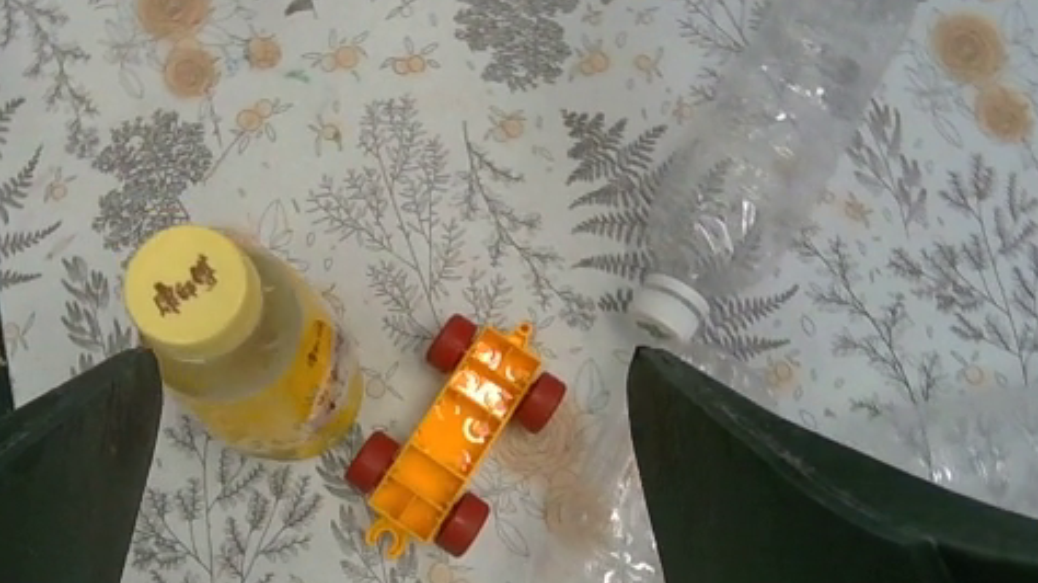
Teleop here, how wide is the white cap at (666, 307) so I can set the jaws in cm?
3 cm
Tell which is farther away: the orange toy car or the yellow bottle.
the orange toy car
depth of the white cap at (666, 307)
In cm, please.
37 cm
